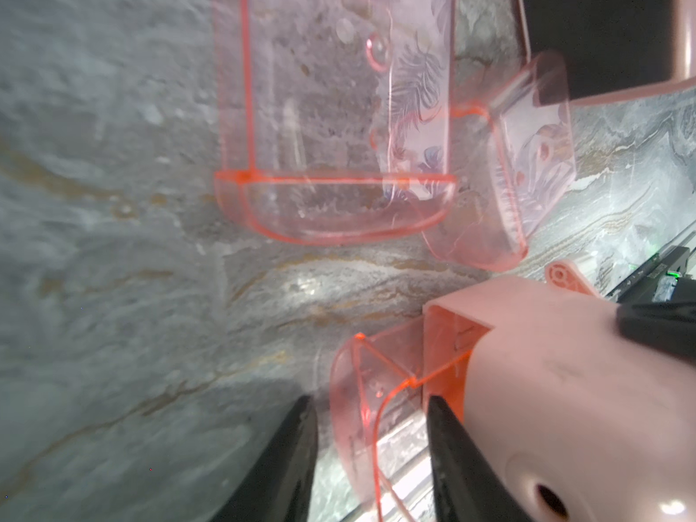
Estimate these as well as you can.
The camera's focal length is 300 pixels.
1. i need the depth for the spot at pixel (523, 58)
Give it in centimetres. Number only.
11.9
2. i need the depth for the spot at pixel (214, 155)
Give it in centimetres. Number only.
7.2
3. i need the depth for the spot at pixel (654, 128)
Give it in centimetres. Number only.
21.4
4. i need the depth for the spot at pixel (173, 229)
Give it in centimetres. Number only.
7.1
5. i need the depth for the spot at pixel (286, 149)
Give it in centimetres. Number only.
7.9
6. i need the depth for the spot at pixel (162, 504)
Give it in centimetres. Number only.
8.4
